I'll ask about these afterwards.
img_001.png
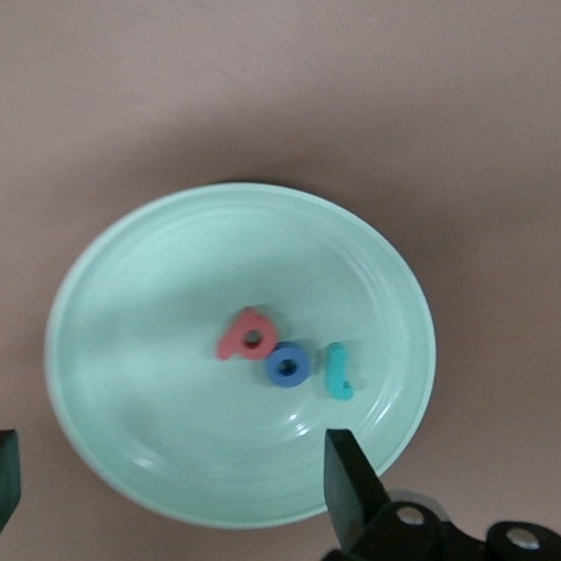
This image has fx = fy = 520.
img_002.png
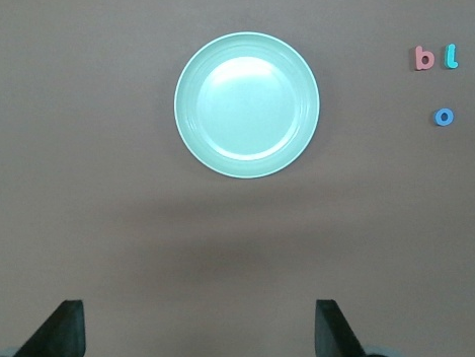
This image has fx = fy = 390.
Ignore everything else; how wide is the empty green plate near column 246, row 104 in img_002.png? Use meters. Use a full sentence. The span of the empty green plate near column 246, row 104 in img_002.png from edge to edge is 0.199 m.
